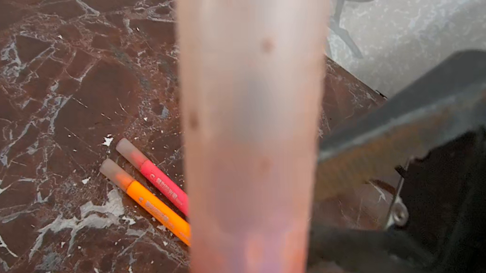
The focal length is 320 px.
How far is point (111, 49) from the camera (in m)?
0.42
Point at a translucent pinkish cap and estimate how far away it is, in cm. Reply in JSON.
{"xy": [111, 170], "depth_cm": 31.6}
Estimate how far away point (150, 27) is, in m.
0.47
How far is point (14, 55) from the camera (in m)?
0.37
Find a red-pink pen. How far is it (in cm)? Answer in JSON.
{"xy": [161, 182], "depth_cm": 32.5}
